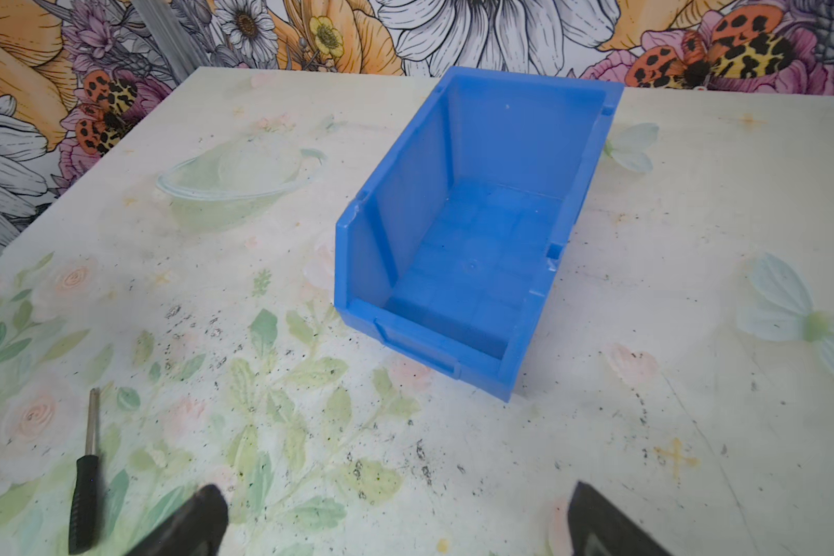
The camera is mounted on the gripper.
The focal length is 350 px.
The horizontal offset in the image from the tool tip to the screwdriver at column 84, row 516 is 25.4 cm to the left.
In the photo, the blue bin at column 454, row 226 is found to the right of the gripper.
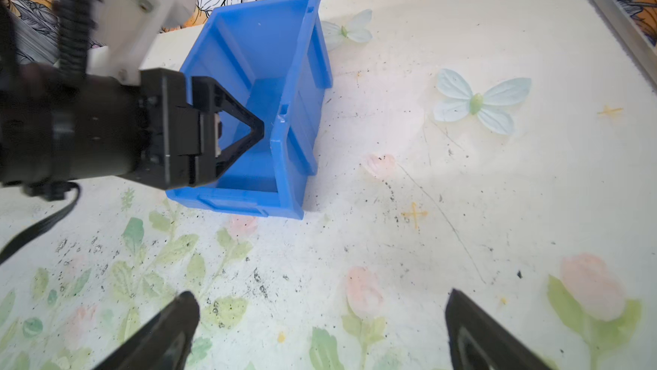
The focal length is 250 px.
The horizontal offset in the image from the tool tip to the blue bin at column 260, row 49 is 8.4 cm to the left.
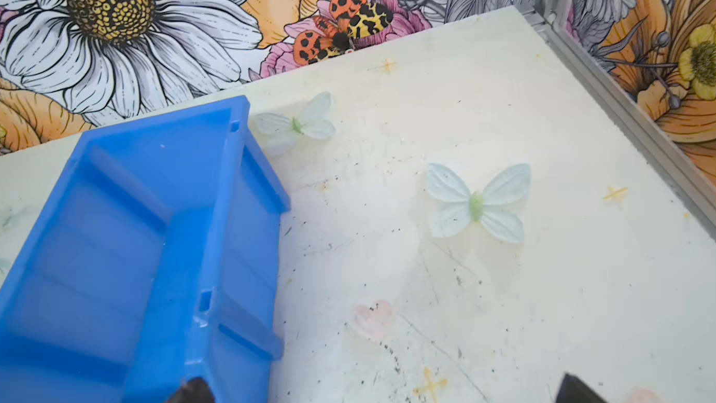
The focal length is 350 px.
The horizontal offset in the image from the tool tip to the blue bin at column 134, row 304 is 22.2 cm to the left.
